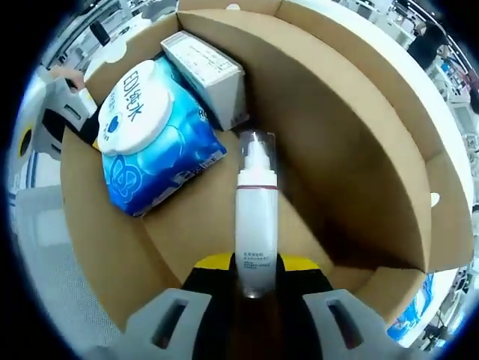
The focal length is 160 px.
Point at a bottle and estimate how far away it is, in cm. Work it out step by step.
Location: (254, 217)
Edges: (235, 214), (278, 214)
Span in pixels = 278 − 235 = 43 px
Real span ≈ 2.8 cm
Distance = focal length × real span ÷ span in pixels = 160 × 2.8 ÷ 43 = 10.4 cm
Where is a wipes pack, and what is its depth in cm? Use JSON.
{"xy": [150, 134], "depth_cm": 7.6}
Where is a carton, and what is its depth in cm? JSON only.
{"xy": [202, 70], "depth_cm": 7.7}
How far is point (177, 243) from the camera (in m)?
0.120
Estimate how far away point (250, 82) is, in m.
0.086
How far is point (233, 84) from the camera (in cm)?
8.4
